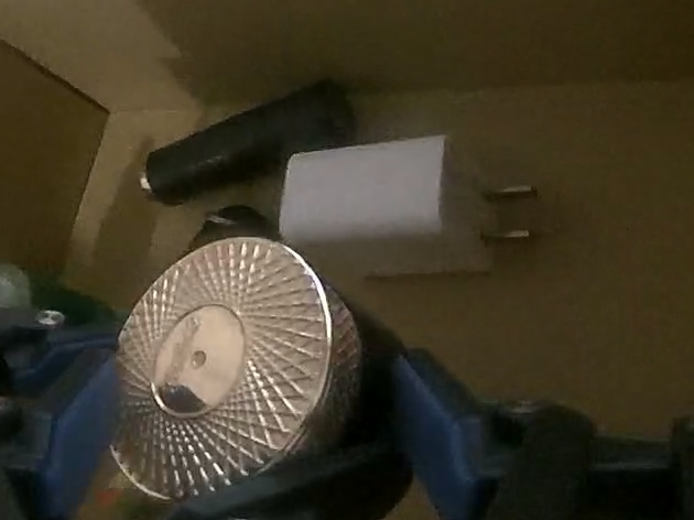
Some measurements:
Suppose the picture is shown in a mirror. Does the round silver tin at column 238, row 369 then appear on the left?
no
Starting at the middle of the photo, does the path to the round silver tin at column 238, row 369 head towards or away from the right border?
away from
